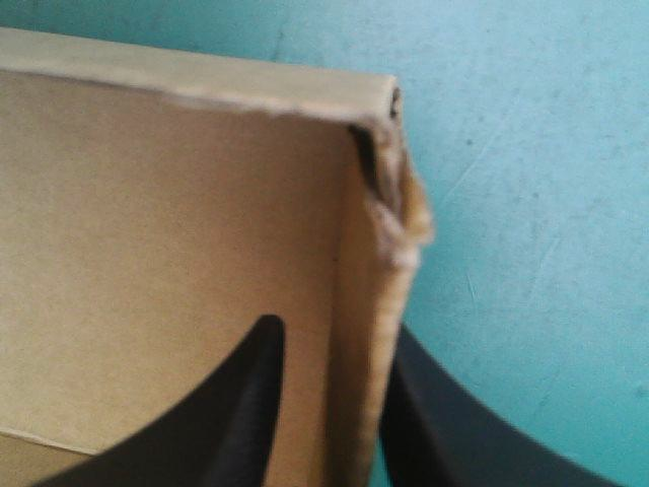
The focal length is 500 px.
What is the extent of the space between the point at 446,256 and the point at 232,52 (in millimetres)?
113

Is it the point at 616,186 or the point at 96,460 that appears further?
the point at 616,186

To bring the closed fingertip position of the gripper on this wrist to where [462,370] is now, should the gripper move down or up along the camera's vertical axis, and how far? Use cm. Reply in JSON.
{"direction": "down", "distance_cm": 2.9}

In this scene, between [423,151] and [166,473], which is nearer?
[166,473]

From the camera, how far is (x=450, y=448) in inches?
2.69

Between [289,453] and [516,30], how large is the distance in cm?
18.2

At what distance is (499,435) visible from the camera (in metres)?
0.072

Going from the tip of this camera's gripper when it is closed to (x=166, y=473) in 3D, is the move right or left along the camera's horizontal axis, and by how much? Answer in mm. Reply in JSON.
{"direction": "left", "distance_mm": 20}

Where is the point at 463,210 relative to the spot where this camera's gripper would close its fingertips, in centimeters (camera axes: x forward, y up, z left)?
(6.9, 3.6, -5.2)

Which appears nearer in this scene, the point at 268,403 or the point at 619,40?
the point at 268,403

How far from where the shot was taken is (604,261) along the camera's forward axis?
0.189 metres

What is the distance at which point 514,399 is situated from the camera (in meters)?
0.202

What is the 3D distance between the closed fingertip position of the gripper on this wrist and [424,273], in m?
0.085

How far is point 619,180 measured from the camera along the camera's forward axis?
183mm

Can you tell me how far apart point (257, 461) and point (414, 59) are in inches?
5.72

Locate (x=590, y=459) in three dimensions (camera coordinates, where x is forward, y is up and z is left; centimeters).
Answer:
(20.4, -9.6, -10.8)

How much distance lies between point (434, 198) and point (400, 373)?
0.109m

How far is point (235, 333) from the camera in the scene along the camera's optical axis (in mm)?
188

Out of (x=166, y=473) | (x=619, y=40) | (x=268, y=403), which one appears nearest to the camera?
(x=166, y=473)

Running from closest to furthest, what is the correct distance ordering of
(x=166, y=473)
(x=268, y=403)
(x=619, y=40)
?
1. (x=166, y=473)
2. (x=268, y=403)
3. (x=619, y=40)

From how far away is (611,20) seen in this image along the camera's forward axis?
0.174m

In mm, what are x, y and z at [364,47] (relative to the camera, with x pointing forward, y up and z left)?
(184, 63, -15)

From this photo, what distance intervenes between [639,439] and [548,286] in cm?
7.4

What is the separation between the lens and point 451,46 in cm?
18.1

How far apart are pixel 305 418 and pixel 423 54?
0.146 m

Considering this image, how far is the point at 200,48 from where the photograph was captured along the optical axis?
19.0 centimetres

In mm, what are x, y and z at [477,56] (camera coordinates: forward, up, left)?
(180, 59, -55)
